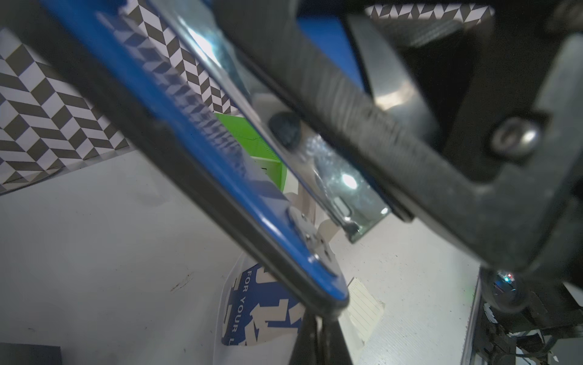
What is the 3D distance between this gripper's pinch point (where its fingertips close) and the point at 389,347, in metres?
0.324

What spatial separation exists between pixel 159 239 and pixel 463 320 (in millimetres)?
569

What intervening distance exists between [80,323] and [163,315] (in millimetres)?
91

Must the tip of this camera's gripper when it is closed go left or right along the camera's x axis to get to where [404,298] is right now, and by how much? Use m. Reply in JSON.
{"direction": "right", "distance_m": 0.178}

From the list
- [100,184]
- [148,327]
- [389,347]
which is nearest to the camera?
[148,327]

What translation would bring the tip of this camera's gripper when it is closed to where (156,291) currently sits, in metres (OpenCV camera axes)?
(-0.225, 0.079, 0.202)

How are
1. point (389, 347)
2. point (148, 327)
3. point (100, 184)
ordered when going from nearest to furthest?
point (148, 327), point (389, 347), point (100, 184)

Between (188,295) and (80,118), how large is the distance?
0.338m

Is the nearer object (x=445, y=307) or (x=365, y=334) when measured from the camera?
(x=365, y=334)

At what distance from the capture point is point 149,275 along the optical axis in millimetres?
306

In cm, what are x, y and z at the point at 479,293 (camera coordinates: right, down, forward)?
(35.8, 19.2, 43.2)

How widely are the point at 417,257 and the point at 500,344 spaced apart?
18.1cm

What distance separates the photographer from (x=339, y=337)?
0.072 m

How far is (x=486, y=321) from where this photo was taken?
0.397 m

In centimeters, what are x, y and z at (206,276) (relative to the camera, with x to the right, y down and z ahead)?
(-16.5, 12.0, 32.3)

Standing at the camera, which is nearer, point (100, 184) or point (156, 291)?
point (156, 291)

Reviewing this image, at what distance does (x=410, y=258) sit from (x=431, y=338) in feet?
0.449

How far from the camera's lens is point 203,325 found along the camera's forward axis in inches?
11.33

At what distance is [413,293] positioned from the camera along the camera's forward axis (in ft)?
1.307

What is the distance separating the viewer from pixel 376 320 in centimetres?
35.1

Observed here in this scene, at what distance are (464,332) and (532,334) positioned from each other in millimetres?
95

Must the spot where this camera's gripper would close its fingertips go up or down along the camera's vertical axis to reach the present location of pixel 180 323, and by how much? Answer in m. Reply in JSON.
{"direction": "down", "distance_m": 0.115}

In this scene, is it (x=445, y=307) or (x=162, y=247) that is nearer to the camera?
(x=162, y=247)

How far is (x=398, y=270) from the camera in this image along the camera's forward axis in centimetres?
41.9

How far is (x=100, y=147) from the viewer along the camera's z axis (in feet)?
1.292

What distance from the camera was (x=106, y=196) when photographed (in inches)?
14.14

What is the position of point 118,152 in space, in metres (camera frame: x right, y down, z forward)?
(-0.390, -0.084, 0.414)
